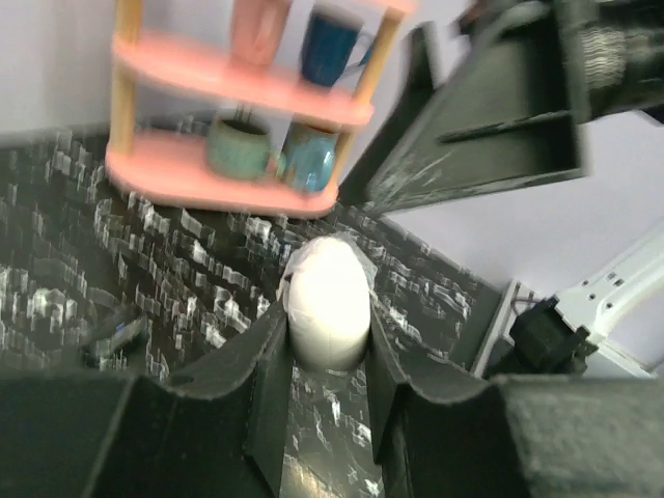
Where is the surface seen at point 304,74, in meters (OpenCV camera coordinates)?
(-0.049, -0.300, 0.675)

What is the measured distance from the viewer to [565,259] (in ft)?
2.470

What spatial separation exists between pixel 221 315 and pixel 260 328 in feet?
1.316

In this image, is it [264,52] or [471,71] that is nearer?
[471,71]

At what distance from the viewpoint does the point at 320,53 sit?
0.641 meters

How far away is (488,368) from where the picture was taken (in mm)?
561

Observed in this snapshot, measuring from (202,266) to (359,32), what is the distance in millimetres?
430

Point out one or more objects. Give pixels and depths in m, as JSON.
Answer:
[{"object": "charging case", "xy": [329, 289], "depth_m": 0.112}]

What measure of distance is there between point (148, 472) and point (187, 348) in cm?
44.0

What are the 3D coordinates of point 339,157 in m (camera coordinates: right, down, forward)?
(0.012, -0.176, 0.743)

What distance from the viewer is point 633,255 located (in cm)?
45.3

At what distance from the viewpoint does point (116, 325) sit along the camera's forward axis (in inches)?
15.74

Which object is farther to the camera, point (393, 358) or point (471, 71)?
point (471, 71)

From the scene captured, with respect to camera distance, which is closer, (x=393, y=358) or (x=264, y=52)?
(x=393, y=358)

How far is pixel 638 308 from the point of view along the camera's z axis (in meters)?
0.721

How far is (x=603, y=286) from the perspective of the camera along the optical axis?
1.513 feet

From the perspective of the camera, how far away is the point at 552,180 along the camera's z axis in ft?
0.505

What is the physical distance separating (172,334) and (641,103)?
0.443 m
